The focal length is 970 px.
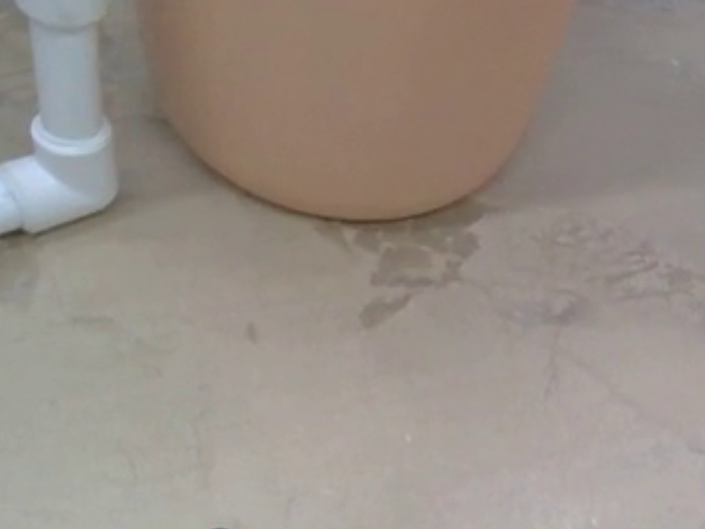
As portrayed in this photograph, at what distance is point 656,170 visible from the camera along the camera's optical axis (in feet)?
1.993

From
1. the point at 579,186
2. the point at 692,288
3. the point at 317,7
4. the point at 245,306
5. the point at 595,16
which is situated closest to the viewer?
the point at 317,7

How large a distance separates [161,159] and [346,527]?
0.231 metres

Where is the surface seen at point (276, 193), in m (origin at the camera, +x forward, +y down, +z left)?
(0.523, -0.035, 0.035)

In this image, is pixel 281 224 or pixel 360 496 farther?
pixel 281 224

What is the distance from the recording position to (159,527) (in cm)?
41.6

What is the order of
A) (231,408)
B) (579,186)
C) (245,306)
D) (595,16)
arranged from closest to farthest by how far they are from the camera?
(231,408)
(245,306)
(579,186)
(595,16)

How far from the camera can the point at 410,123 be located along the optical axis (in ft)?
1.532

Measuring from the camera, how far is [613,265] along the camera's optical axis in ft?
1.788

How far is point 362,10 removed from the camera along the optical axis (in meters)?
0.413

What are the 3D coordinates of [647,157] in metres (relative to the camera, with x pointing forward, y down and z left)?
(0.613, -0.071, -0.188)

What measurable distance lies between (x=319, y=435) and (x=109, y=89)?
0.790 feet

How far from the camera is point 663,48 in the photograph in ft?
2.288

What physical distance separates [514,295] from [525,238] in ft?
0.145

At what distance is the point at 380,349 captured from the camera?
48.8cm

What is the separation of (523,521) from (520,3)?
0.229m

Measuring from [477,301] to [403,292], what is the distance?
39mm

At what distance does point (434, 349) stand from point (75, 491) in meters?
0.173

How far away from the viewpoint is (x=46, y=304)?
0.485m

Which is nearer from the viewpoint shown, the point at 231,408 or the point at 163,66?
the point at 231,408

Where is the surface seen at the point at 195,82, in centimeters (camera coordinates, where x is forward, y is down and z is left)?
(49.0, -8.2, 6.8)

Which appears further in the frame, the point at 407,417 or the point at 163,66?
the point at 163,66

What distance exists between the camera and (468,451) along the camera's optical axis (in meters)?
0.454
